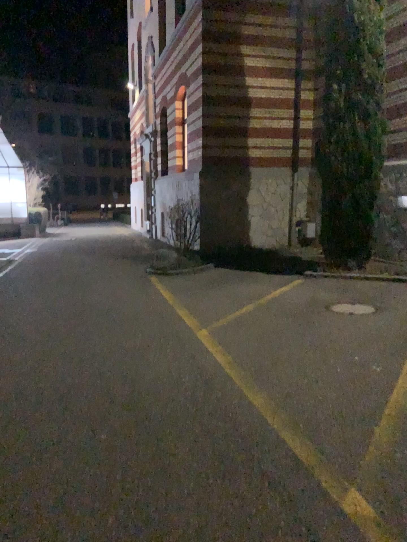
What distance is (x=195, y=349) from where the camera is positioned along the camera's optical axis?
468 cm

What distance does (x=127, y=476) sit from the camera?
8.39 ft

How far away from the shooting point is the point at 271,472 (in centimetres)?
256

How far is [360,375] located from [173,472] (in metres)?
2.03

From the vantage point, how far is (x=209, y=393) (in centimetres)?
363

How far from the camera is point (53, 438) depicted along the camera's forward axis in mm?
2992

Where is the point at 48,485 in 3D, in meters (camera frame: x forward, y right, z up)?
(2.50, -0.85, -1.22)

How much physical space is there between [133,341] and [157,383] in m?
1.18

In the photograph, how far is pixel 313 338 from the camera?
492 cm

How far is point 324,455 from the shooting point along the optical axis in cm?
271

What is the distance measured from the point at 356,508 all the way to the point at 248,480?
1.88 feet

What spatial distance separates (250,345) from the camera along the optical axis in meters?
4.78

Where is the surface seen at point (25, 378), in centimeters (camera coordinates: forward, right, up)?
(402, -158, -101)

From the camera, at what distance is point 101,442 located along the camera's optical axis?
9.61 ft

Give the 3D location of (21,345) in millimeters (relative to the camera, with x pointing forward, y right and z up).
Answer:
(4898, -1968, -869)

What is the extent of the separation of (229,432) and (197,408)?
42 centimetres

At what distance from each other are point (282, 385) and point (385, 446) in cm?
109
